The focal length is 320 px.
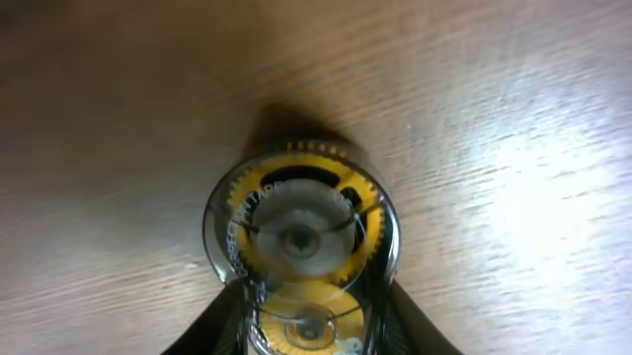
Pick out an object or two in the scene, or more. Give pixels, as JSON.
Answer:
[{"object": "clear correction tape dispenser", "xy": [295, 237]}]

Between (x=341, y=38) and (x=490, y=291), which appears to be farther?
(x=490, y=291)

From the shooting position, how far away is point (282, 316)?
85 mm

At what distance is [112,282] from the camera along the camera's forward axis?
120 mm

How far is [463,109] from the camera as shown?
0.267ft

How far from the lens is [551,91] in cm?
7.8

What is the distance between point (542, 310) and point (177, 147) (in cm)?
13.4

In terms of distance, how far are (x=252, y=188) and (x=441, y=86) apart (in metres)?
0.054

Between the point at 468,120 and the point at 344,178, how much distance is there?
36 millimetres

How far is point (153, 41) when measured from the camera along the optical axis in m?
0.078

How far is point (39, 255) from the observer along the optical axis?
116 mm

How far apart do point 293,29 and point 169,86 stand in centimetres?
3.6

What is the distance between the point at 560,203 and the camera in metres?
0.092

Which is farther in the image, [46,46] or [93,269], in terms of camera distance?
[93,269]

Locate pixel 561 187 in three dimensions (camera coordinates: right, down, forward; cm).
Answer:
(7.0, 0.3, 9.0)

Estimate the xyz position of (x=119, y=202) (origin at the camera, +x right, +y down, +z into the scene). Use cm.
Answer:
(-6.2, 0.8, 10.2)

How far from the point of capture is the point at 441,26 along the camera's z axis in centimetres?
7.3
